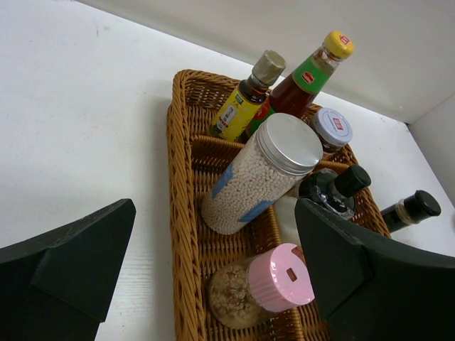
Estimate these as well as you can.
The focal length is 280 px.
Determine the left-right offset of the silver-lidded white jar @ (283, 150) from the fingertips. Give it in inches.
Should be 2.1 in to the right.
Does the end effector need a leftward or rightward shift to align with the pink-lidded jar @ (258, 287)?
Right.
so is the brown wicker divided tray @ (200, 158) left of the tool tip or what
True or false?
true
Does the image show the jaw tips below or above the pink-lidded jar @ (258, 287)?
The jaw tips appear above the pink-lidded jar @ (258, 287) in the image.
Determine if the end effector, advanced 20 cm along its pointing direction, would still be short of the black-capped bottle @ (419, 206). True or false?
false
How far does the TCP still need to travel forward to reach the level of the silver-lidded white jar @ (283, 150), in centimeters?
Close to 7.0 cm.
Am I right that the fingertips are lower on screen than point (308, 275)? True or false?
False.
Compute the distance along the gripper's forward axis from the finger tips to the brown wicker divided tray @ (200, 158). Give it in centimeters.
15.8 cm along the approach axis.
